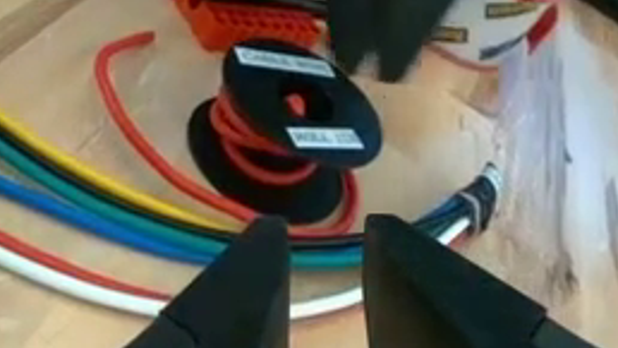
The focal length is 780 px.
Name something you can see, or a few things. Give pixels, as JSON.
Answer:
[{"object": "adjacent wires", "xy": [27, 166]}]

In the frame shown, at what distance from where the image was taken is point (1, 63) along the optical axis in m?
0.270

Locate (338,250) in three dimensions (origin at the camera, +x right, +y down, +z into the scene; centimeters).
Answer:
(1.0, 2.7, 28.5)

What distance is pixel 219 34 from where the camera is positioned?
340 mm

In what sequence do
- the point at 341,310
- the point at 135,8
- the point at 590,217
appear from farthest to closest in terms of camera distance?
the point at 590,217 → the point at 135,8 → the point at 341,310

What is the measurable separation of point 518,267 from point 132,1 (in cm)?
20.5

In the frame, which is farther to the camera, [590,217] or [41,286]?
[590,217]

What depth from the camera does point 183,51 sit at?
1.088 ft

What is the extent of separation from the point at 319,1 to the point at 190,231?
0.576 feet

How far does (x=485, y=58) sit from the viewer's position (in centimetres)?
46.6

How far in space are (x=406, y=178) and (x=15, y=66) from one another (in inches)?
6.82

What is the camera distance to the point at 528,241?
36.4 centimetres

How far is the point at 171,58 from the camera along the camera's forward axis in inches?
12.79

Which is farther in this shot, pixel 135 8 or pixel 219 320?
pixel 135 8

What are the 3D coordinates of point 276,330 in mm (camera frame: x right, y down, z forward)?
(-3, 15, 79)

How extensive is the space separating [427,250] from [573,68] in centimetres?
50.1

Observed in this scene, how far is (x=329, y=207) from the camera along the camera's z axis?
0.302 m

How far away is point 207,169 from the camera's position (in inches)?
11.13
